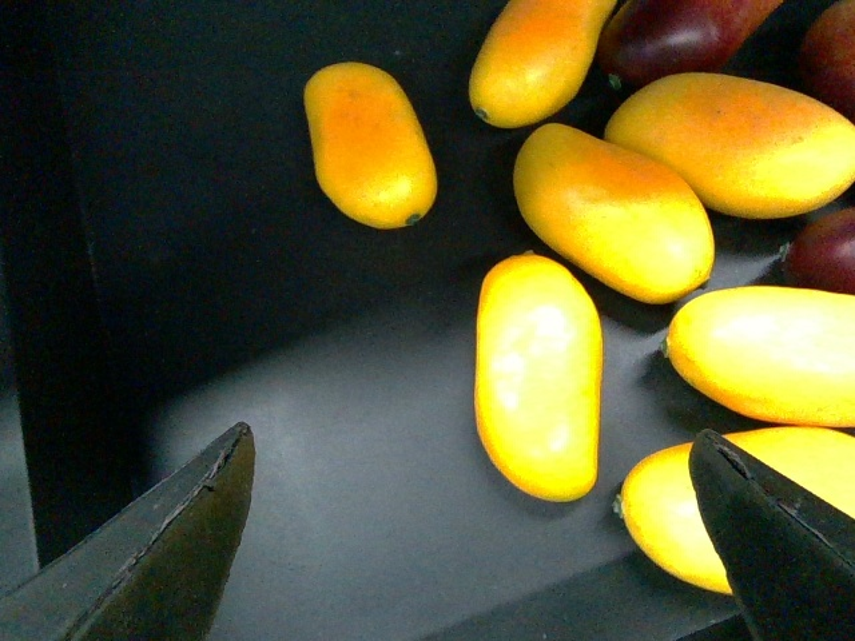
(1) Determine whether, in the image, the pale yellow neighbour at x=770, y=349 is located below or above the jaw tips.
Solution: The pale yellow neighbour at x=770, y=349 appears above the jaw tips in the image.
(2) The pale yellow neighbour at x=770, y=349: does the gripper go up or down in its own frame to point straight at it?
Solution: Move the gripper down.
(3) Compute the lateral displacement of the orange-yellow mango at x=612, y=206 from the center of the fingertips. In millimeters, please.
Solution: That's 81 mm to the right.
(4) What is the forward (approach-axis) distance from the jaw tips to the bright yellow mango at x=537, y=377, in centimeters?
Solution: 11.8 cm forward.
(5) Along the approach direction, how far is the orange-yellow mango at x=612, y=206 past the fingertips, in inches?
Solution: 6.9 in or so.
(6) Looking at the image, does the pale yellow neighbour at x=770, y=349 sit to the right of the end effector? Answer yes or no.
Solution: yes
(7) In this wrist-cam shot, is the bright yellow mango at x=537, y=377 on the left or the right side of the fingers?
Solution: Right!
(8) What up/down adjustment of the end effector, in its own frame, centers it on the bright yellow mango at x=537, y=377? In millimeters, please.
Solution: The gripper should go 68 mm down.
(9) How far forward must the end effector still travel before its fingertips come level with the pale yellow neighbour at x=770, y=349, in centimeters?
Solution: Roughly 11.1 cm ahead of the tips.
